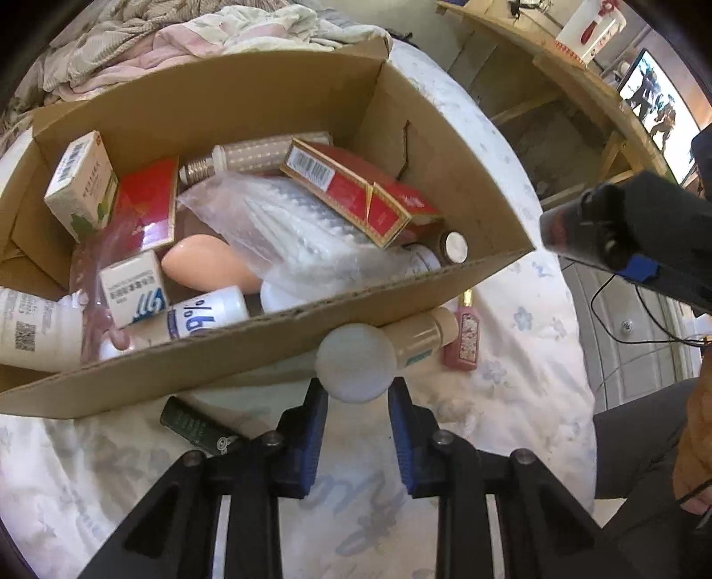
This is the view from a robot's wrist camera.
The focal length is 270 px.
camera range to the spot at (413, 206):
0.124 m.
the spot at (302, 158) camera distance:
0.129 m.
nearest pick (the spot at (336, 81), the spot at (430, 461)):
The spot at (430, 461).
